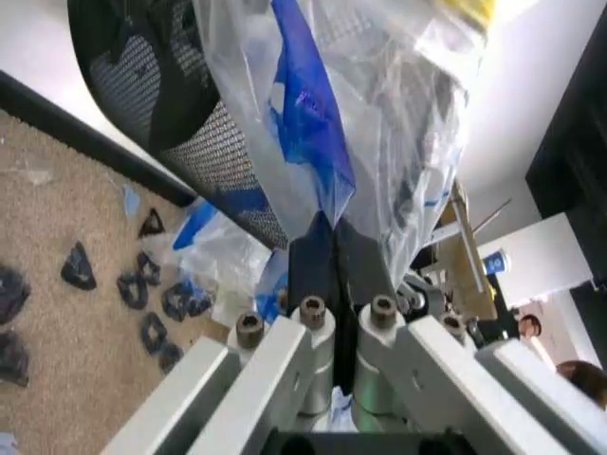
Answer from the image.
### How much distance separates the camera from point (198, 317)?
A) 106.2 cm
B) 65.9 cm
B) 65.9 cm

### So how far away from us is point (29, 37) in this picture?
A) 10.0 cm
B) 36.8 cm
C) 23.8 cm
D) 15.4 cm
B) 36.8 cm

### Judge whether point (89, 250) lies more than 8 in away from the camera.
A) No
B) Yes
B) Yes

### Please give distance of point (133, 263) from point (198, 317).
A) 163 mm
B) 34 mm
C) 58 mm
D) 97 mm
A) 163 mm

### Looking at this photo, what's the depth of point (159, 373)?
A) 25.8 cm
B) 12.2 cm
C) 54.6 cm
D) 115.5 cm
C) 54.6 cm

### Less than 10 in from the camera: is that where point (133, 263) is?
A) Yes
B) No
B) No

